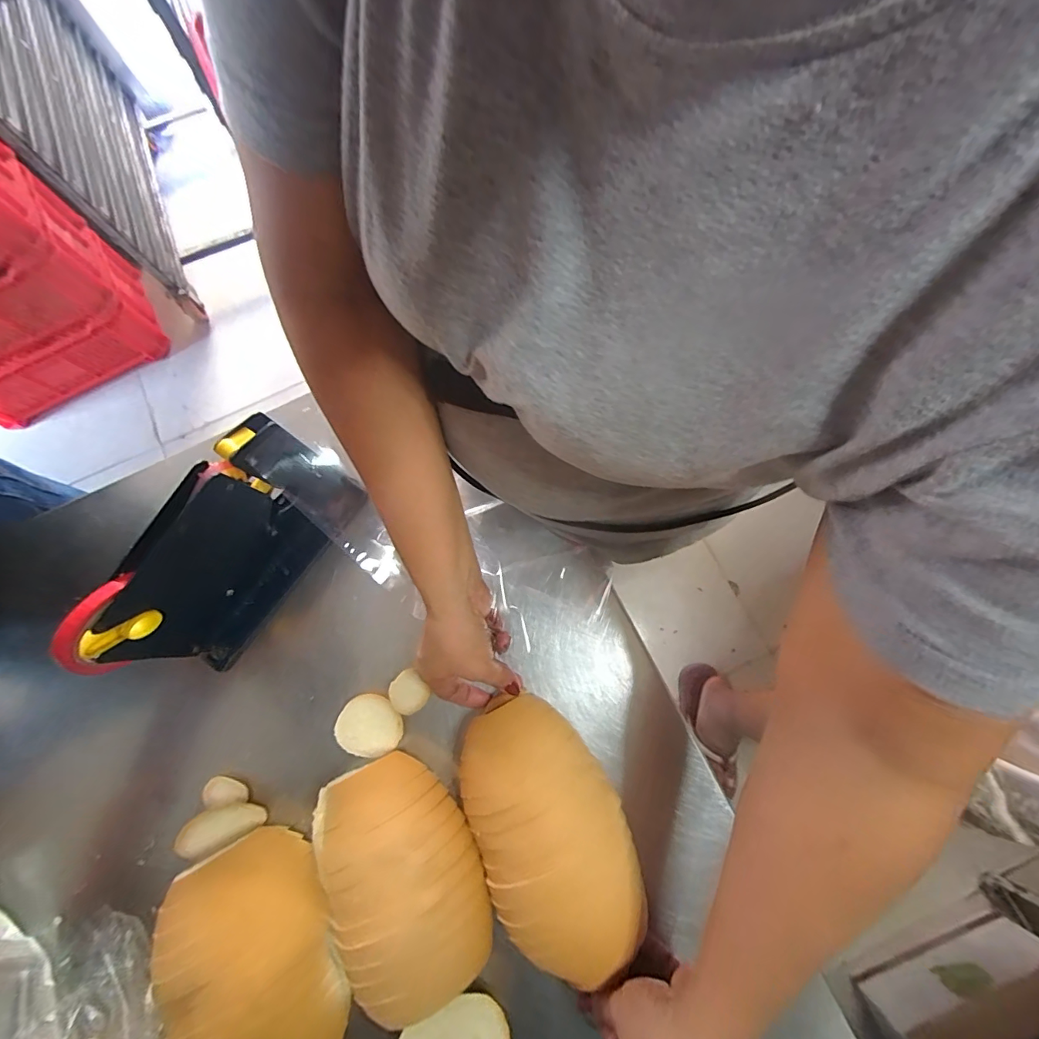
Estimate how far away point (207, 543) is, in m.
0.370
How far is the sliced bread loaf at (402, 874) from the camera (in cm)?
36.0
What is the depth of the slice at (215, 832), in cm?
39.7
